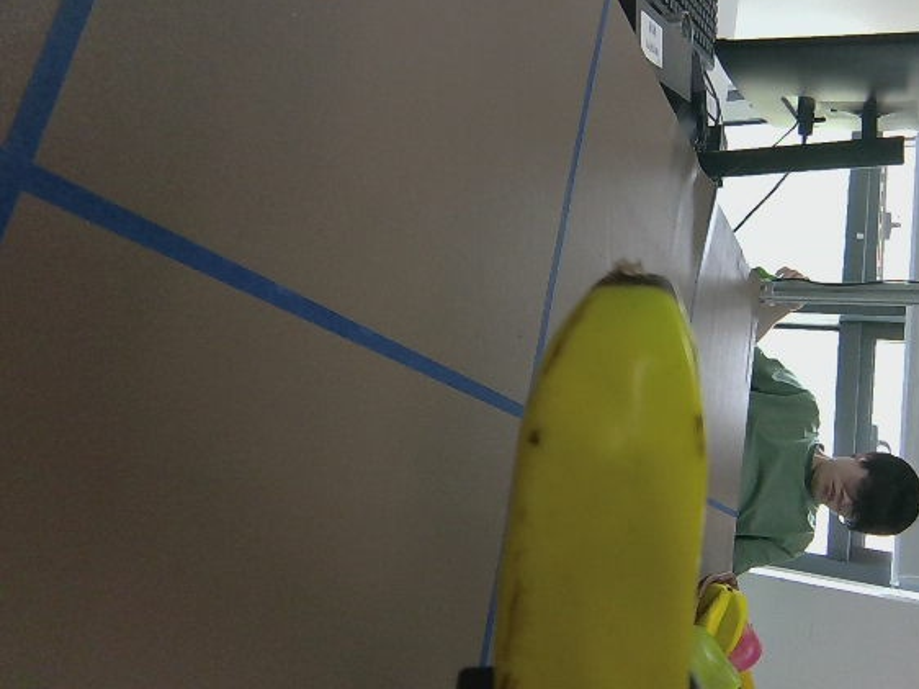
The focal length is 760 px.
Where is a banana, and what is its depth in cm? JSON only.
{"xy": [597, 575], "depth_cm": 12.0}
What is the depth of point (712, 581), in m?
0.934
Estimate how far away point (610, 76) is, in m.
0.694
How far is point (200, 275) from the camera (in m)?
0.312
